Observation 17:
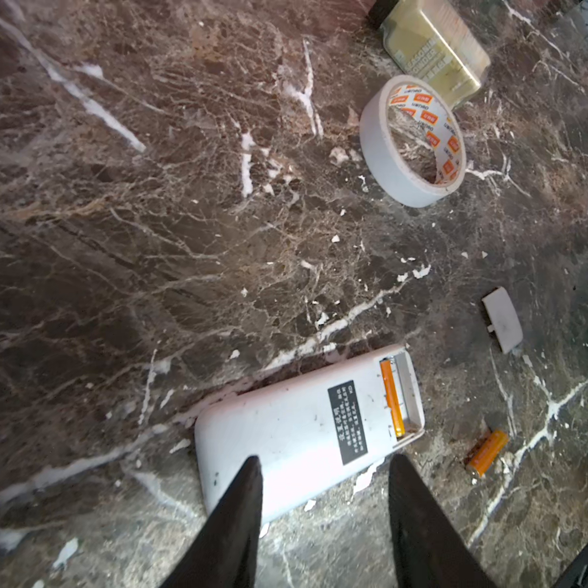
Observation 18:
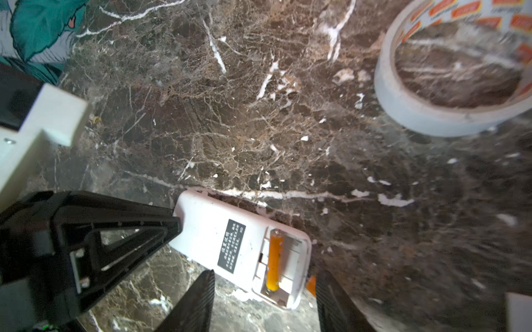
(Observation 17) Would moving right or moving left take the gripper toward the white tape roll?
Right.
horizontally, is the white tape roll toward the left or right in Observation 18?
Right.
